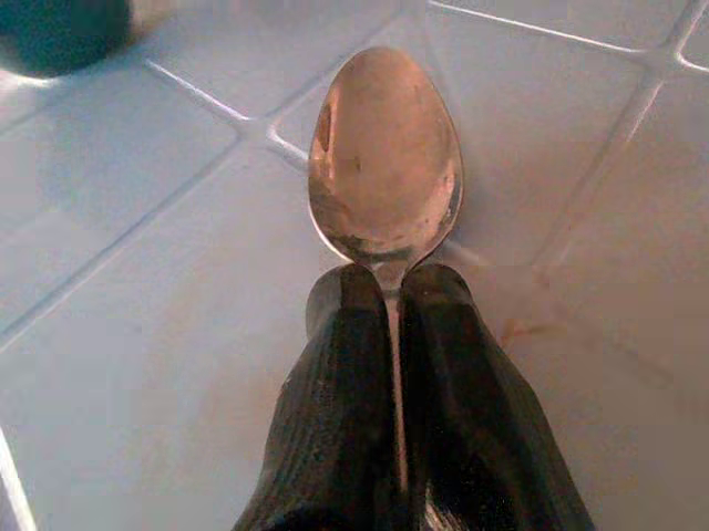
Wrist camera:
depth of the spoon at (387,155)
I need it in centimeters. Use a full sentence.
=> Seen from the camera, the spoon at (387,155) lies at a depth of 11.5 cm.
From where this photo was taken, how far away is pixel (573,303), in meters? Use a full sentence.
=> Pixel (573,303) appears at a camera distance of 0.106 m.
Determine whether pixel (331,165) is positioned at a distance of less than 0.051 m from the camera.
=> No.
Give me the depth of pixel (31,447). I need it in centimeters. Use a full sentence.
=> Relative to the camera, pixel (31,447) sits at a depth of 10.3 cm.
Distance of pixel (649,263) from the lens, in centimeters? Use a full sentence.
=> The range from the camera to pixel (649,263) is 11.0 cm.
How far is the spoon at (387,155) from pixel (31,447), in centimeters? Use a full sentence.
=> The straight-line distance between the spoon at (387,155) and pixel (31,447) is 10.9 cm.
